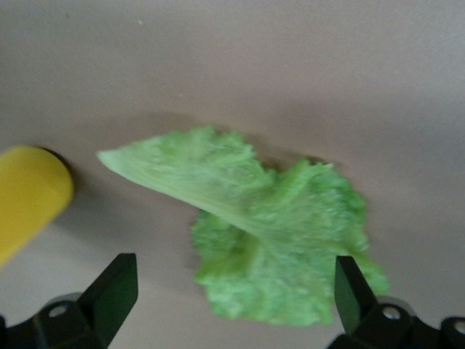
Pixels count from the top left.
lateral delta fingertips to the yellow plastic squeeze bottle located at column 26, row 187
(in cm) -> 11 to the left
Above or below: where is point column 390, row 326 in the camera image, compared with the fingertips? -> below
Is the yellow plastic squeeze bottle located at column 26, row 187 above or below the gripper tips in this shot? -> above
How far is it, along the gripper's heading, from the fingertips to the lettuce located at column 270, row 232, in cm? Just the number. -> 2
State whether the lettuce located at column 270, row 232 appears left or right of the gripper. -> right
